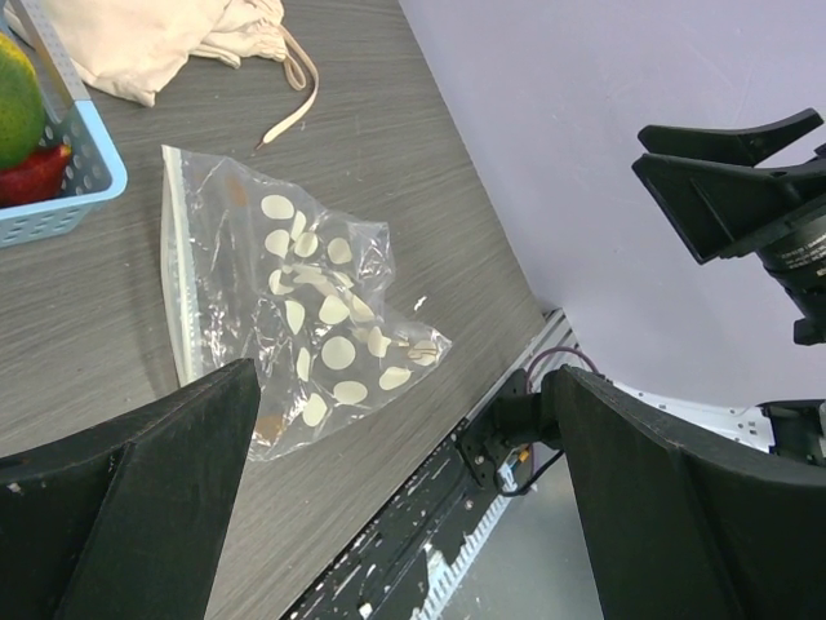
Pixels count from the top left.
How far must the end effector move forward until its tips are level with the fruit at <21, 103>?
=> 181 mm
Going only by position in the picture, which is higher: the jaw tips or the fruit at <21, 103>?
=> the fruit at <21, 103>
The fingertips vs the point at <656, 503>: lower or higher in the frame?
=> higher
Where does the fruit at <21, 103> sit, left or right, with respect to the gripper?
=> left
